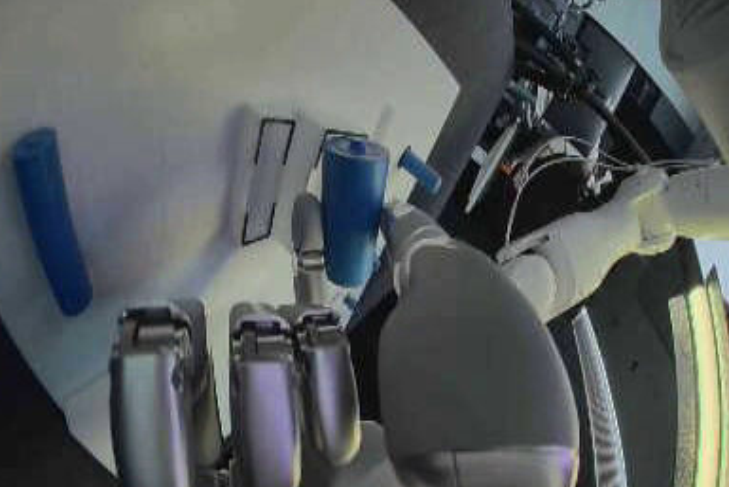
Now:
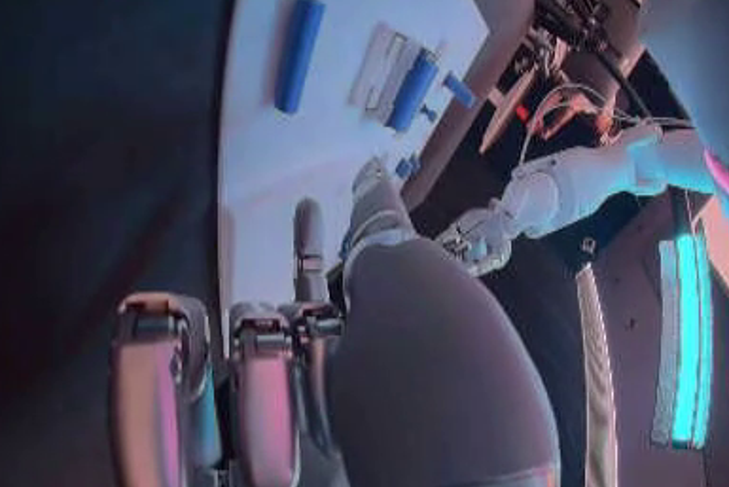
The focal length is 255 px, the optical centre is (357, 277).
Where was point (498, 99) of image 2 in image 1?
[482, 157]
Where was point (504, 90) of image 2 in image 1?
[487, 146]
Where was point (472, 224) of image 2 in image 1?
hidden
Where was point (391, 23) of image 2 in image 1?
[266, 109]
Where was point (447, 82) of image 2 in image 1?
[405, 163]
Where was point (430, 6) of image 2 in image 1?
[348, 66]
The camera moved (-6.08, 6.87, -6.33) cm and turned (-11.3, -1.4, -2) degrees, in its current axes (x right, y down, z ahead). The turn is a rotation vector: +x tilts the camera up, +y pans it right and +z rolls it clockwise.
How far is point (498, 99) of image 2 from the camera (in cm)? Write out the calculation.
In image 1: (482, 157)
Lens distortion: too large to triangulate
Depth ≈ 127.3 cm
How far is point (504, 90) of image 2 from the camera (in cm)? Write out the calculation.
In image 1: (487, 146)
Lens distortion: too large to triangulate
Depth ≈ 125.5 cm
